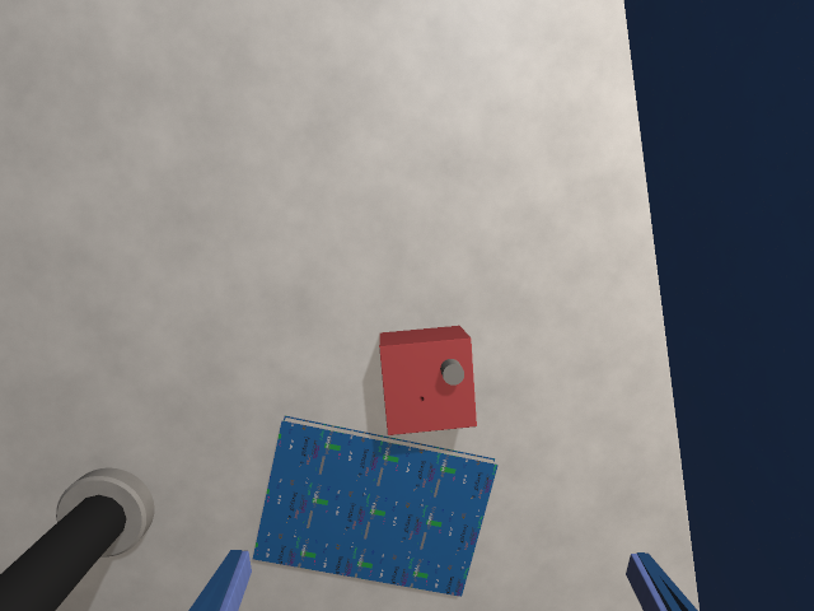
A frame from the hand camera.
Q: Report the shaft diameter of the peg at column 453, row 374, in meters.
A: 0.019 m
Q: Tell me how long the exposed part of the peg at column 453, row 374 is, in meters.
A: 0.019 m
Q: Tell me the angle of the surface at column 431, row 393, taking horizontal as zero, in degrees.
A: 0 deg
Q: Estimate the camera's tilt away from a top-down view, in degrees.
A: 8 deg
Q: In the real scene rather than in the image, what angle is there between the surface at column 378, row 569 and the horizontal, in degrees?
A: 0 deg
